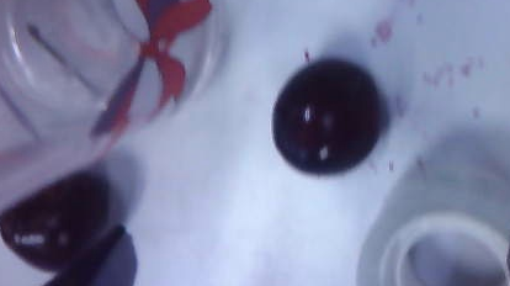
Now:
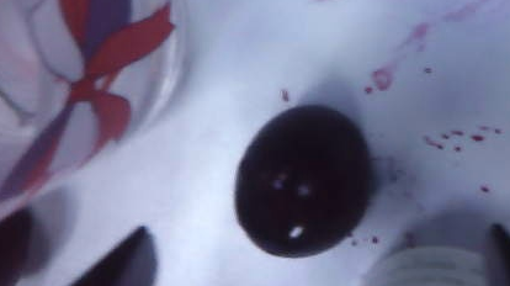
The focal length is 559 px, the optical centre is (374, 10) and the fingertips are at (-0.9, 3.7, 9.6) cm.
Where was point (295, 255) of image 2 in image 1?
[326, 175]
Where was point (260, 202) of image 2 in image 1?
[293, 131]
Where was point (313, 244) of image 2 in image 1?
[339, 165]
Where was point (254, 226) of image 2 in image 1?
[290, 150]
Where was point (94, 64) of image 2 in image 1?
[156, 30]
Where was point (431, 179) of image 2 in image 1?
[431, 110]
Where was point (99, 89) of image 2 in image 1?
[161, 50]
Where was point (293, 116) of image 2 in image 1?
[314, 67]
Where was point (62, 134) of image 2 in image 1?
[137, 85]
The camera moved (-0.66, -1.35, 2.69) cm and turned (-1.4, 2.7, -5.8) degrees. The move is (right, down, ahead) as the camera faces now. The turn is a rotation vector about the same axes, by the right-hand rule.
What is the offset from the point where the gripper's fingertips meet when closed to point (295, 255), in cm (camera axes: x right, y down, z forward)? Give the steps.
Match in image 1: (326, 175)
Lens distortion: small
With the camera's turn undone = (326, 175) rotated by (1.4, -2.7, 5.8) degrees = (284, 154)
Shift in y = 154 − 255 = -101 px
Pixels from centre = 154 − 10 = 144 px
Depth = (focal length × move down − pixels from centre × move ahead) ÷ shift = (559 × (-1.35) − 144 × 2.69) ÷ (-101) = (-754.65 − 387.36) ÷ (-101) = -1142.01 ÷ (-101) = 11.3 cm
Right of the camera = (x − centre x) × depth ÷ focal length = (295 − 374) × 11.3 ÷ 559 = -1.6 cm
Down from the camera = (y − centre y) × depth ÷ focal length = (255 − 10) × 11.3 ÷ 559 = 5.0 cm
Offset = (right, down, depth) − fingertips = (-1.6, 5.0, 11.3) − (-0.9, 3.7, 9.6) = (-0.7, 1.3, 1.7) cm
Is that point where the fingertips would close? no
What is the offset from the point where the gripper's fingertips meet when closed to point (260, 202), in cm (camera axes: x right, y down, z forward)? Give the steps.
Match in image 1: (293, 131)
Lens distortion: small
With the camera's turn undone = (293, 131) rotated by (1.4, -2.7, 5.8) degrees = (255, 108)
Shift in y = 108 − 202 = -94 px
Pixels from centre = 108 − 10 = 98 px
Depth = (focal length × move down − pixels from centre × move ahead) ÷ shift = (559 × (-1.35) − 98 × 2.69) ÷ (-94) = (-754.65 − 263.62) ÷ (-94) = -1018.27 ÷ (-94) = 10.8 cm
Right of the camera = (x − centre x) × depth ÷ focal length = (260 − 374) × 10.8 ÷ 559 = -2.2 cm
Down from the camera = (y − centre y) × depth ÷ focal length = (202 − 10) × 10.8 ÷ 559 = 3.7 cm
Offset = (right, down, depth) − fingertips = (-2.2, 3.7, 10.8) − (-0.9, 3.7, 9.6) = (-1.3, 0.0, 1.2) cm
Is that point where the fingertips would close? maybe
